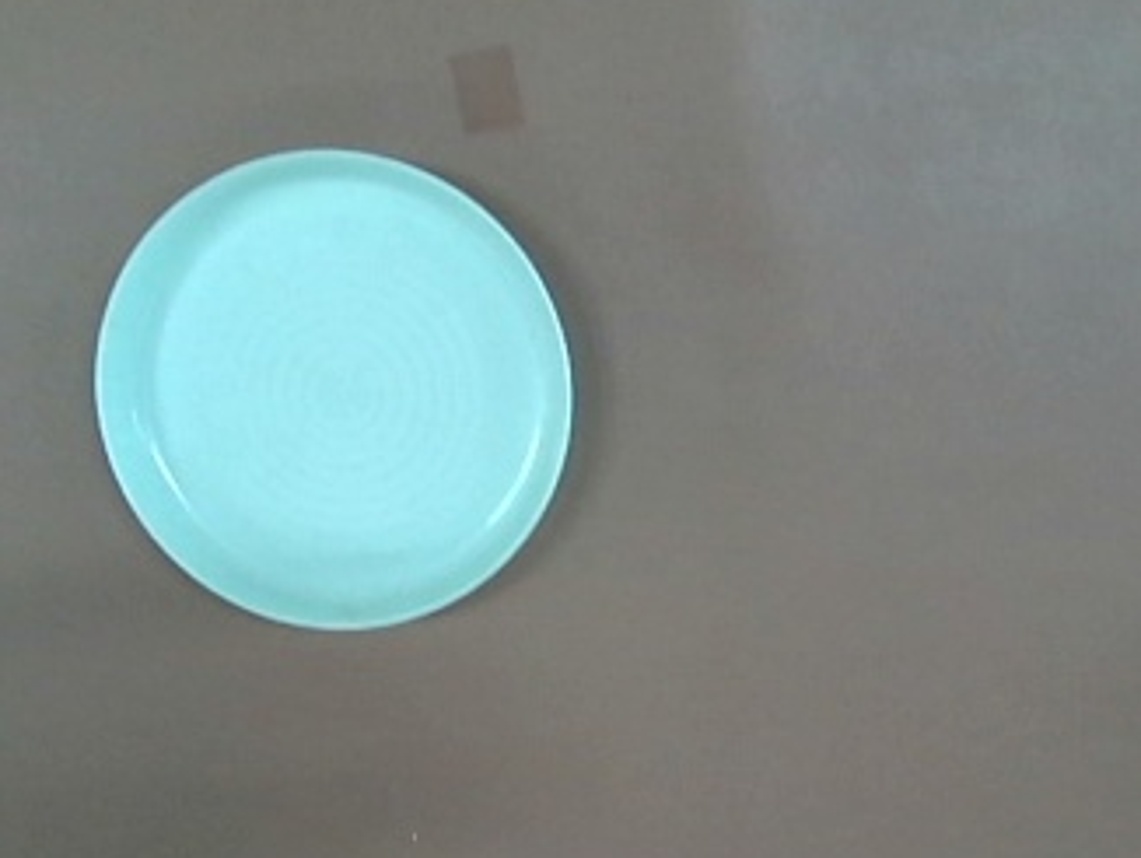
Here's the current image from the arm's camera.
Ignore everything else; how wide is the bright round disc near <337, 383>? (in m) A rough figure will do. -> 0.18 m.
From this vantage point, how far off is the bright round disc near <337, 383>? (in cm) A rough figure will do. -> 54 cm.
